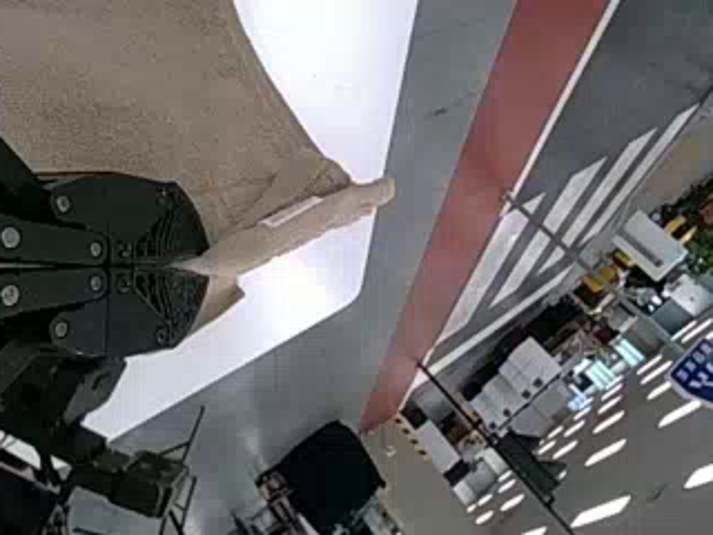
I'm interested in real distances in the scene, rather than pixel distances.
- Can you measure the point at 301,357 to the point at 473,36?
- 2.40 metres.
- What's the range from the camera to the point at 232,435?
- 3.82 metres.
- From the point at 232,435, how far is the point at 633,150?
- 4.74 metres.
- The point at 286,56 and the point at 473,36: which of them is farther from the lens?
- The point at 473,36.
- Quick one: depth of the point at 633,150?
- 4.90 metres.
- Give the depth of the point at 277,382 relative to the camera.
- 3.60 metres.
- What's the distance from my viewpoint to the point at 301,357?
- 3.56 metres.
